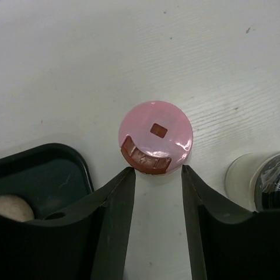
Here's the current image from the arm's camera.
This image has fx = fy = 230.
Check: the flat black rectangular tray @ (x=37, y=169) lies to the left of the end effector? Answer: yes
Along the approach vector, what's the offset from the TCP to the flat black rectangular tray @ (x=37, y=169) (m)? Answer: around 0.060 m
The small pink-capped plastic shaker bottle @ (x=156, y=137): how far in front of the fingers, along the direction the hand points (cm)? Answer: around 1.3 cm
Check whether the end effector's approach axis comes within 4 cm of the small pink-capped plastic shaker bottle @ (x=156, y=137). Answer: yes
